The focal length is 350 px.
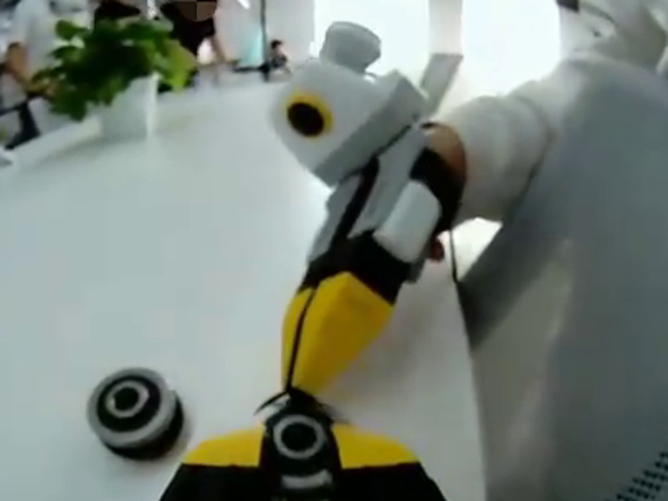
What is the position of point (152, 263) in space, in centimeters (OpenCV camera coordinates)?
(-13.8, 0.9, 24.4)

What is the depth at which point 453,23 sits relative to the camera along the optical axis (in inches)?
159.80

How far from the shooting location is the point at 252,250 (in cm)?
26.6

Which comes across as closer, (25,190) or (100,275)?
(100,275)

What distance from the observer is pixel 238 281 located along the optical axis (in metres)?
0.23

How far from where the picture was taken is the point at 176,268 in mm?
241

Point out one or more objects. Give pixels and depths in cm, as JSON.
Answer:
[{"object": "wheel", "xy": [300, 442], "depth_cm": 11.6}]

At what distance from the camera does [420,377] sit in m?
0.17

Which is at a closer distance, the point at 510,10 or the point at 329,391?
the point at 329,391

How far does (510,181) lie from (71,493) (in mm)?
303

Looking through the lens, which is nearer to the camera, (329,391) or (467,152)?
(329,391)

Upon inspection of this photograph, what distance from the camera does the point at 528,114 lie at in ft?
0.70

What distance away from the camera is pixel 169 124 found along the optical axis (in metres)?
0.73

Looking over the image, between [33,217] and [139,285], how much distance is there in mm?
259

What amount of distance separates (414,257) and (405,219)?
1.6 centimetres

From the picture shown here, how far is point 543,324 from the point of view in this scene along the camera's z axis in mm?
172

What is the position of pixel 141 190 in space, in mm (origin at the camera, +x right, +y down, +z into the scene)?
(-230, -75, 373)

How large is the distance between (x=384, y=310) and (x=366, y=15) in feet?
17.12
